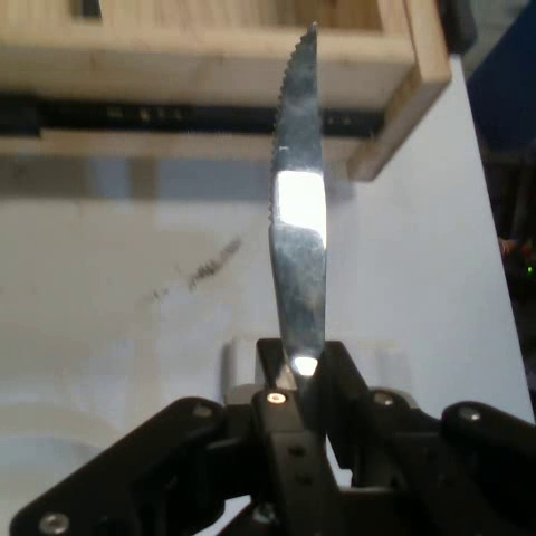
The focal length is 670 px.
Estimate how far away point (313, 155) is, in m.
0.178
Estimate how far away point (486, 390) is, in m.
0.391
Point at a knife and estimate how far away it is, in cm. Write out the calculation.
Pixel: (298, 220)
Endpoints: (271, 207), (325, 207)
Span in pixels = 325 - 271 = 54 px
Physical span ~ 1.4 cm
Distance from the camera = focal length * physical span / span in pixels = 670 * 1.4 / 54 = 17.4 cm
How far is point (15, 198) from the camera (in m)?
0.401
